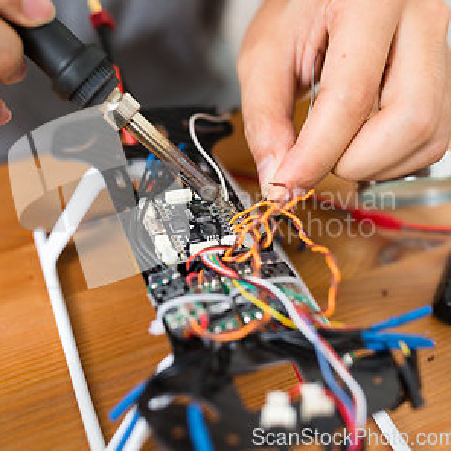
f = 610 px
(1) Camera distance of the soldering iron?
Solution: 289mm
(2) Depth reading at the blue wire at [332, 381]?
Solution: 250mm
(3) How much distance separates the camera from the orange wire at [265, 224]?
Solution: 305mm
(4) Less than 100mm between the lens and the white wire at [322, 349]? Return a boolean.
Solution: False
(5) Can you estimate how far the white wire at [322, 349] is from the orange wire at [265, 224]?
Solution: 74mm
(6) What's the distance to point [102, 351] from the camera position?
Solution: 350mm
